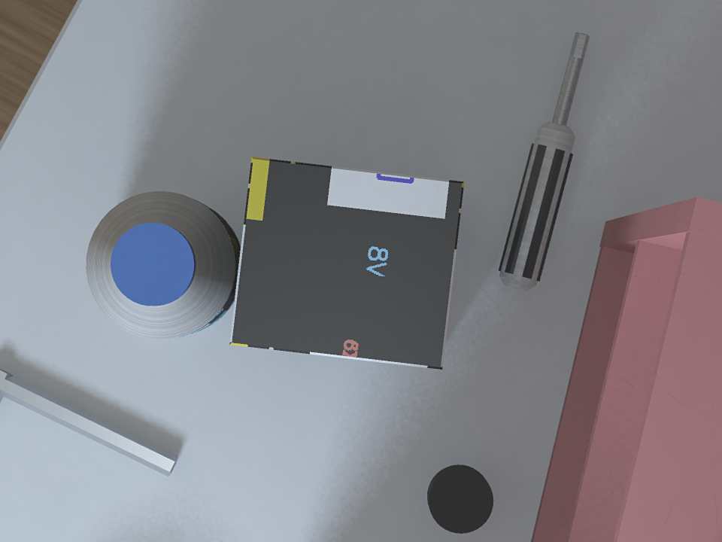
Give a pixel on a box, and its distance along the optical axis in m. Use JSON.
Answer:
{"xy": [347, 263], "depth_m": 1.071}

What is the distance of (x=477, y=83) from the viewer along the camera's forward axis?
1193 millimetres

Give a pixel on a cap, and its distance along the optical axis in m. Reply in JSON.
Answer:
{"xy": [459, 499], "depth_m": 1.166}

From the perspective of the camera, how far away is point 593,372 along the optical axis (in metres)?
1.182

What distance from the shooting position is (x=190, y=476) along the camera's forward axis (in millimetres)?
1192

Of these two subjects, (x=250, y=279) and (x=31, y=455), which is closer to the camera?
(x=250, y=279)

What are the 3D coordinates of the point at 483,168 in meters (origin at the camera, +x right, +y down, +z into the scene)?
(0.050, -0.042, 1.192)

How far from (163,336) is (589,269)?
0.194 meters

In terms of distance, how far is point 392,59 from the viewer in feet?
3.913

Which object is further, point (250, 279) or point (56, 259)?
point (56, 259)

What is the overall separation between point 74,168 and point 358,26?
12.9cm

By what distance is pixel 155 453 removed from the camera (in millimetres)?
1184

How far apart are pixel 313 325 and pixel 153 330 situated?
6.3cm

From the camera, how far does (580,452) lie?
1181mm

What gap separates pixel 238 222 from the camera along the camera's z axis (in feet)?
3.912

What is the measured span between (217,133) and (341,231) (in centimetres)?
13.8

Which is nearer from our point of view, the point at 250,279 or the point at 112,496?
the point at 250,279

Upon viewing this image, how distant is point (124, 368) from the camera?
1.192m

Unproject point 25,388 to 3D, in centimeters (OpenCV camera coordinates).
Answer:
(-13.5, 4.7, 118.4)
